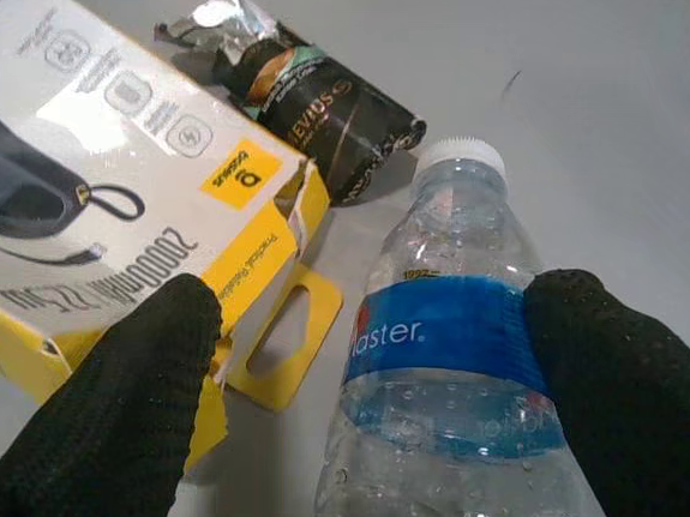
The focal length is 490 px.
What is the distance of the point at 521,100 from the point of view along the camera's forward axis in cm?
25.8

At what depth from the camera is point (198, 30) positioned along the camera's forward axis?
0.668 feet

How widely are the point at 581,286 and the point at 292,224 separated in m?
0.089

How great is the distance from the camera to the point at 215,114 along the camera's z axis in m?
0.161

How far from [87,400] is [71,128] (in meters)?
0.118

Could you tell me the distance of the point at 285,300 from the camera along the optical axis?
0.166 m

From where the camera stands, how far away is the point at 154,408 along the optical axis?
0.068m

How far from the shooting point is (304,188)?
6.12 inches

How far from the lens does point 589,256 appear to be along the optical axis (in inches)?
7.60

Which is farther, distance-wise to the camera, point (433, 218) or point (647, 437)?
point (433, 218)

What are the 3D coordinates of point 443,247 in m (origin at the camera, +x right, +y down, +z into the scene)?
(0.026, -0.003, 0.131)

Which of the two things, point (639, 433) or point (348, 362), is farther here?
point (348, 362)

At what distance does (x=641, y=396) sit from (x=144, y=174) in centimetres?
14.0

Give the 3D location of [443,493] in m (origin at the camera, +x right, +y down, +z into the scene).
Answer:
(0.018, 0.044, 0.090)

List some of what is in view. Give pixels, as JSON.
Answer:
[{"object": "clear plastic water bottle", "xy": [457, 373]}]

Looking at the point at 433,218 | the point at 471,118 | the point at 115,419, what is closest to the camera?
the point at 115,419

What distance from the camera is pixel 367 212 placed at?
20.0 cm
